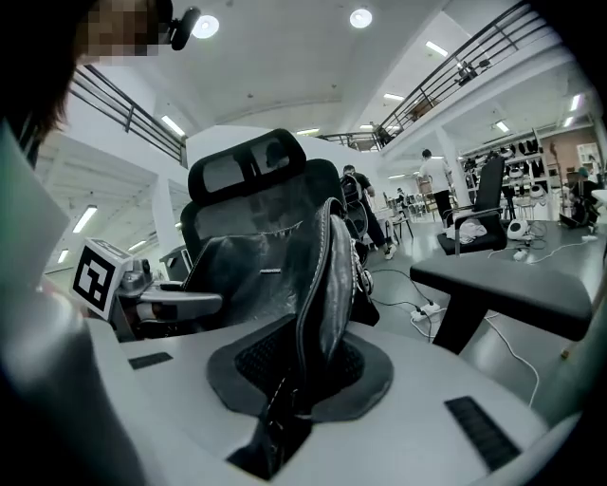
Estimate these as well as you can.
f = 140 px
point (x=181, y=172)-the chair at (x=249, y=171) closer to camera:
The chair at (x=249, y=171)
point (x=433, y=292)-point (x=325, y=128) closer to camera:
Point (x=433, y=292)
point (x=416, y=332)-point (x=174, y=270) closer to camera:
Point (x=416, y=332)
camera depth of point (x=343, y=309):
7.6 cm
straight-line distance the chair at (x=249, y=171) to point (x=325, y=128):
598.6 cm
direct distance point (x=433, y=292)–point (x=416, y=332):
50.0 cm
